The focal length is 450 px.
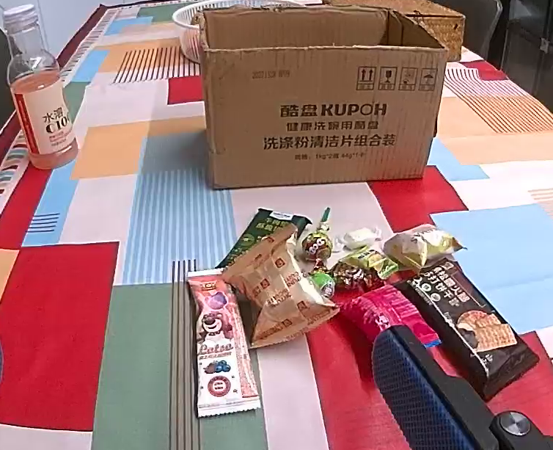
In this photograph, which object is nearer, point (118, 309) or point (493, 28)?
point (118, 309)

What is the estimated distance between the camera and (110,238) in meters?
0.399

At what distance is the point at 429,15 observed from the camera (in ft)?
2.392

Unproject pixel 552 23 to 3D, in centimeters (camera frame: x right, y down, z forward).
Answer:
(122.8, -80.8, 152.6)

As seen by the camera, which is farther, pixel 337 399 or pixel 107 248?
pixel 107 248

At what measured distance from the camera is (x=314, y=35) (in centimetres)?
50.0

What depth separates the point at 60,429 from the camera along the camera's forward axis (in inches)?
9.86

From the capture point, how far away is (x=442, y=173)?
0.495 metres

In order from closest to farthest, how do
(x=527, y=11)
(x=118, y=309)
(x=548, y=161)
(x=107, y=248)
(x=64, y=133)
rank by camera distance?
(x=118, y=309) < (x=107, y=248) < (x=64, y=133) < (x=548, y=161) < (x=527, y=11)

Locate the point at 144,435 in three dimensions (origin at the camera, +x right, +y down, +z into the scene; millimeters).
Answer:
(-78, 135, 256)

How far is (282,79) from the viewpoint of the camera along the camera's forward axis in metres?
0.383

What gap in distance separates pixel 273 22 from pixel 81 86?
37.5cm

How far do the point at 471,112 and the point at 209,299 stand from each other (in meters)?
0.503

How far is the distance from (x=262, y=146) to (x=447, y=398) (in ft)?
1.194

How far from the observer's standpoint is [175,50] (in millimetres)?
818

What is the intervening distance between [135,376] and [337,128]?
28.4 centimetres

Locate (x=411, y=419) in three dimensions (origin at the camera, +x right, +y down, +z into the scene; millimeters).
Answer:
(33, 45, 96)

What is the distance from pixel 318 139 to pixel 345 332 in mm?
191

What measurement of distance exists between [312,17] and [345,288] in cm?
31.4

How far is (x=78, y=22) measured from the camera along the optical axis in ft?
6.241

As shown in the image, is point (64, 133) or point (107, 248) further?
point (64, 133)

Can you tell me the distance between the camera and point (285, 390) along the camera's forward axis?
289mm

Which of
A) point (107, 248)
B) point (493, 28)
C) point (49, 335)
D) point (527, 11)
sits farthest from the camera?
point (527, 11)
